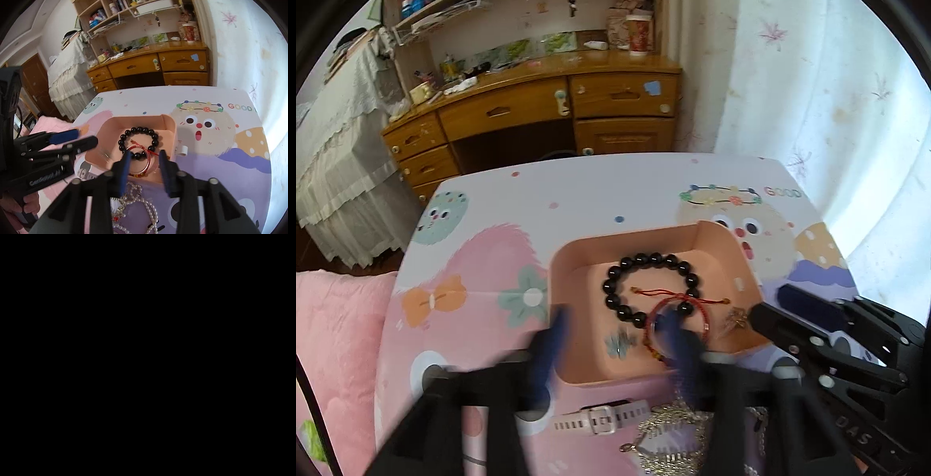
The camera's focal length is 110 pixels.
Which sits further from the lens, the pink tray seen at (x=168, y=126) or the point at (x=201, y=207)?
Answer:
pink tray seen at (x=168, y=126)
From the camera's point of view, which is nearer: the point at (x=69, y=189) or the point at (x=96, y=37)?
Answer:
point at (x=69, y=189)
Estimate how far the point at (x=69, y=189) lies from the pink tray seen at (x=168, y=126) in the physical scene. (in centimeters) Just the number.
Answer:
21.0
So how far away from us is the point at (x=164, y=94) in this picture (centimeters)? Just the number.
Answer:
34.6
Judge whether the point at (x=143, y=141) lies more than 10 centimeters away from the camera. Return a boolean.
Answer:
true
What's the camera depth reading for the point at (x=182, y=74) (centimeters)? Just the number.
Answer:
71.2
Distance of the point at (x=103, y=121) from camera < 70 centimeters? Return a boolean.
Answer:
true
